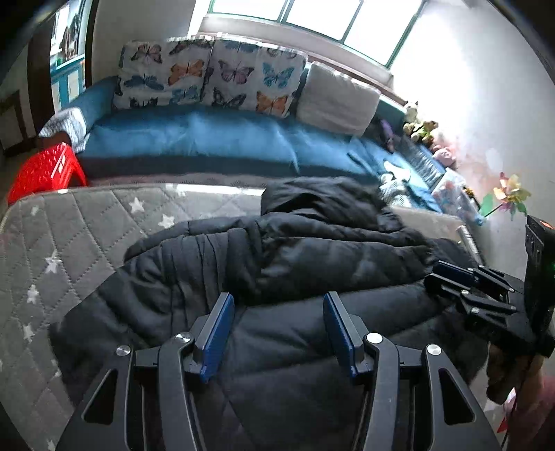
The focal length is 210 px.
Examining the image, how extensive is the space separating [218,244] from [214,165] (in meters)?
1.02

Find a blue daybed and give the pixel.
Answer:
(215, 135)

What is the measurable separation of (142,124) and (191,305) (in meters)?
1.37

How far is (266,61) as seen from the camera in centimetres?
113.3

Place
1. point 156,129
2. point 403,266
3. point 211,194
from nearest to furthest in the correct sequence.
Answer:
point 403,266
point 211,194
point 156,129

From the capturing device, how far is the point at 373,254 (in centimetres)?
17.8

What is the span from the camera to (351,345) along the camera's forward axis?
0.07 m

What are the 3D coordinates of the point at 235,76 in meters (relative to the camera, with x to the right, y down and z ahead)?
(-0.301, -1.175, 1.163)

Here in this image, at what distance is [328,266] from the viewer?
156 millimetres

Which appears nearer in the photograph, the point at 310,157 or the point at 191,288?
the point at 191,288

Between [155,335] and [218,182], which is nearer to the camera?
[155,335]

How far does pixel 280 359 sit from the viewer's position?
11.5cm

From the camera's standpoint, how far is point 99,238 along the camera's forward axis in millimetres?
218

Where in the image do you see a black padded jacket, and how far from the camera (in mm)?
[312,263], 154 mm

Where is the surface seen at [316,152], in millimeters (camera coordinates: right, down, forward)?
(243, -565, 1255)

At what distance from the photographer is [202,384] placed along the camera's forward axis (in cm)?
6.2

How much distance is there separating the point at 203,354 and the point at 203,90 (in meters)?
1.67

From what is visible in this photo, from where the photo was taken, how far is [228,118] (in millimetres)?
1215

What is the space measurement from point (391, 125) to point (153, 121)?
204.0 cm

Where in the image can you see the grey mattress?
[69,236]
